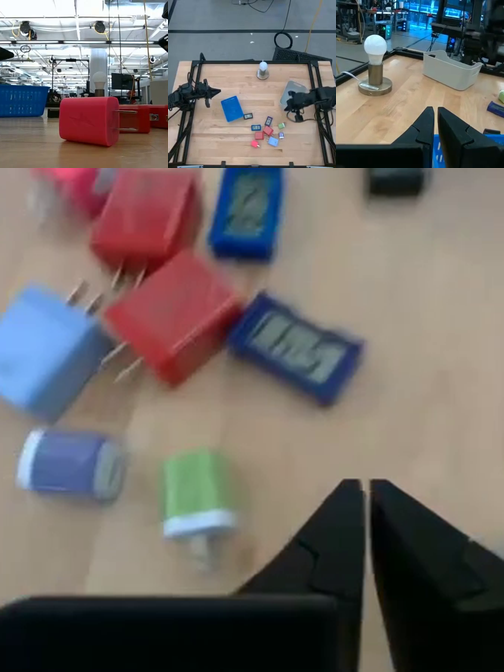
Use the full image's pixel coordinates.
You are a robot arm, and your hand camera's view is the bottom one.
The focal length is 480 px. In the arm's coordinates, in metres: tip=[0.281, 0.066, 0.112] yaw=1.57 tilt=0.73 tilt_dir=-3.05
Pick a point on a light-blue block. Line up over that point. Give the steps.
Light-blue block: at (40, 354)
Where the gripper would land: (363, 549)
Offset right in the image ≈ -0.148 m
Offset up in the image ≈ 0.085 m
Image right, in the arm's axes = (cos(yaw), sin(yaw)) = (cos(1.57), sin(1.57)) = (0.001, 1.000)
Image up, in the arm's axes = (-sin(yaw), cos(yaw)) = (-1.000, 0.001)
Move = offset right * image right + offset up * image up = -0.148 * (0.001, 1.000) + 0.085 * (-1.000, 0.001) = (-0.085, -0.148) m
Goal = tip + move = (0.281, 0.066) + (-0.085, -0.148) = (0.196, -0.082) m
Distance to move = sqrt((-0.085)^2 + (-0.148)^2) = 0.171 m
Already lined up (within 0.02 m)? 0.171 >= 0.02, so no
